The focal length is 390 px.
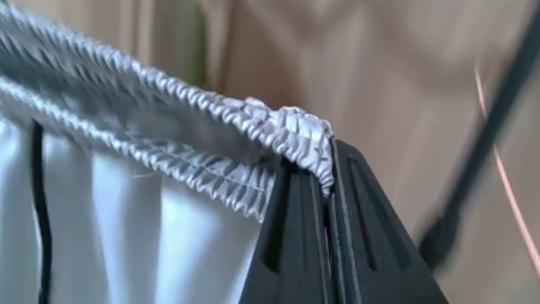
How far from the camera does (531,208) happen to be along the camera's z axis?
1.426 ft

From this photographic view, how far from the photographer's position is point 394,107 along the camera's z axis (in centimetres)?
49.8

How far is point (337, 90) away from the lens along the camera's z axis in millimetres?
531

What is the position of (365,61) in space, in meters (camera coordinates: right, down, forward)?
(0.125, -0.116, 0.500)

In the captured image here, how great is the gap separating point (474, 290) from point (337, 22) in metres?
0.402

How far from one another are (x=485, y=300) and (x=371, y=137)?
27.1 cm

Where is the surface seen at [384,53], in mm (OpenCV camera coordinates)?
(145, -123, 484)

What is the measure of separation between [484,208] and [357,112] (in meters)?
0.203

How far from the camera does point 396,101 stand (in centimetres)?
49.4

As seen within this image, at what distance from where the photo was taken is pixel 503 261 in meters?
0.469

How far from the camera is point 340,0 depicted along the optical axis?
0.490m

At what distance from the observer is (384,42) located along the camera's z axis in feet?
1.574

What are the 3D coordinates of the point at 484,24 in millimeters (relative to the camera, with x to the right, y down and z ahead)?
(232, -138, 410)

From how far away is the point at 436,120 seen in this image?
18.55 inches

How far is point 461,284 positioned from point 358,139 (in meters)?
0.243

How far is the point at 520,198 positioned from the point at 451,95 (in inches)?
5.78

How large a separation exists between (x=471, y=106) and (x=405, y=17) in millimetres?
131

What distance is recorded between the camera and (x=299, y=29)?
0.536 meters
